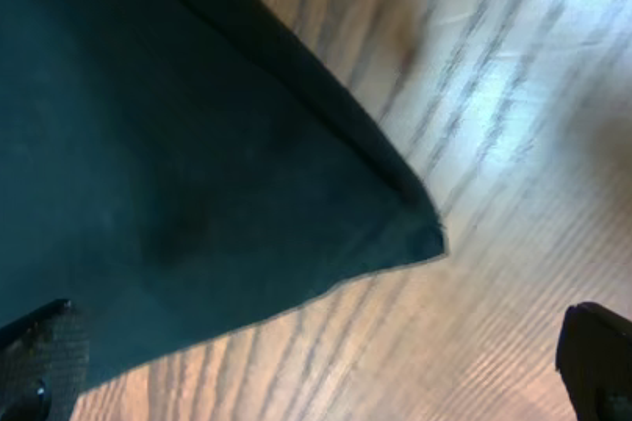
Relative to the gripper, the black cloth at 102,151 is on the left.
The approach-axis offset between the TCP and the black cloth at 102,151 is 5.1 cm.
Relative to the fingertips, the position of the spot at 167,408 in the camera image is lower.
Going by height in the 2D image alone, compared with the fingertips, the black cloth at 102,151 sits higher.
